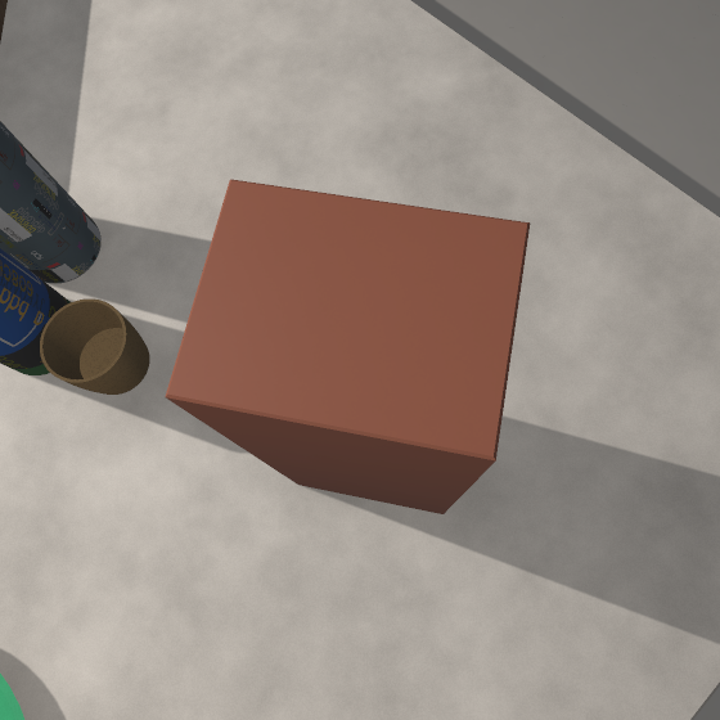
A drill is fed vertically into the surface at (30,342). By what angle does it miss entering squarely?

90°

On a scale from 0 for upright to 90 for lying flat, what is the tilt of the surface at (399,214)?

90°

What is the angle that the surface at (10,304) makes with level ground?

90°

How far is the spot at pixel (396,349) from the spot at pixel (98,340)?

289 mm

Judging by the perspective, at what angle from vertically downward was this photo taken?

17°

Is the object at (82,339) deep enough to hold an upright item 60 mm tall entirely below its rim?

no

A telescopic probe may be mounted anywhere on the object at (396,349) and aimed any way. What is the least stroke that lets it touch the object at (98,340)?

105 mm

